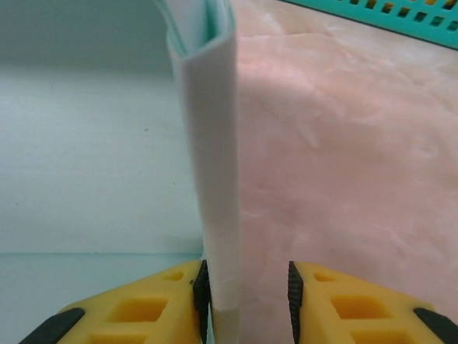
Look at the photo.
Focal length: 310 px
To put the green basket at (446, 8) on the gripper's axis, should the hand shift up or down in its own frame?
up

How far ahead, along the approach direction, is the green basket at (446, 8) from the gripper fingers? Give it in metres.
0.136

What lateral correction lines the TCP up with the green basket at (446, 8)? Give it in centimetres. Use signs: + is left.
-12.0

